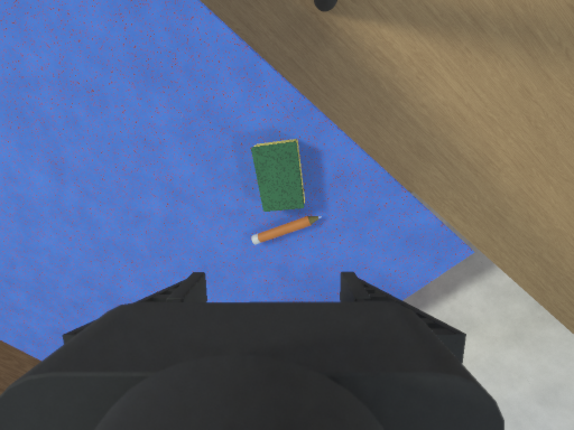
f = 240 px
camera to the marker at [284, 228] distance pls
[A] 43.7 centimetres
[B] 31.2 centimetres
[A]
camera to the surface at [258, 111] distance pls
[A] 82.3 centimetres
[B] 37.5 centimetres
[B]
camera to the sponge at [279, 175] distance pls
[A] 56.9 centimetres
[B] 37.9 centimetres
[B]
